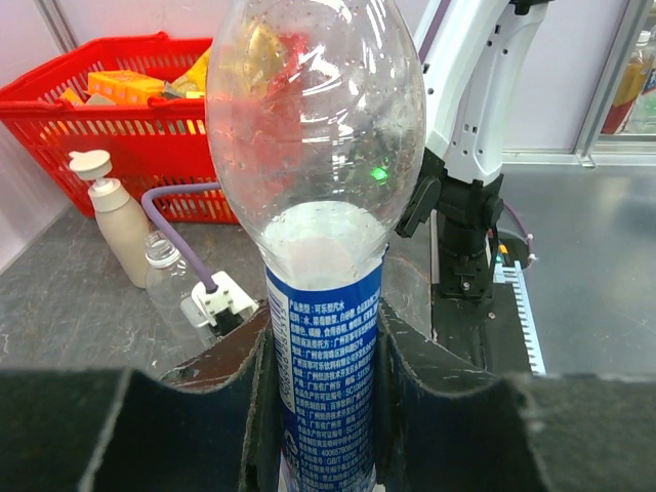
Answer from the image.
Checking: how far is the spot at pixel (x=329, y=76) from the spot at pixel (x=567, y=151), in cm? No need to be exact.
around 87 cm
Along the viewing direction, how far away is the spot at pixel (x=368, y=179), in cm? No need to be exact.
around 9 cm
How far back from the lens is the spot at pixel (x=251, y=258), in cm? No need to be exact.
around 64 cm
